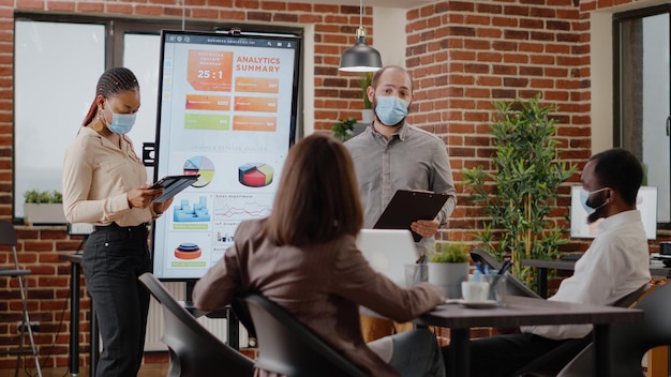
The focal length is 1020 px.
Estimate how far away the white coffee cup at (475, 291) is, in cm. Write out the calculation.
Edge pixels: (461, 291), (489, 291)
True size ≈ 7.6 cm
Size in the image = 489 − 461 = 28 px
Distance from the camera = focal length × true size ÷ size in the image = 1020 × 7.6 ÷ 28 = 276.9 cm
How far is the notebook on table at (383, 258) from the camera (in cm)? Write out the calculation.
Edge pixels: (357, 247), (415, 247)
True size ≈ 18.3 cm
Size in the image = 415 − 357 = 58 px
Distance from the camera = focal length × true size ÷ size in the image = 1020 × 18.3 ÷ 58 = 321.8 cm
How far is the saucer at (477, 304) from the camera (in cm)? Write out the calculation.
Edge pixels: (461, 304), (497, 304)
True size ≈ 10.0 cm
Size in the image = 497 − 461 = 36 px
Distance from the camera = focal length × true size ÷ size in the image = 1020 × 10.0 ÷ 36 = 283.3 cm
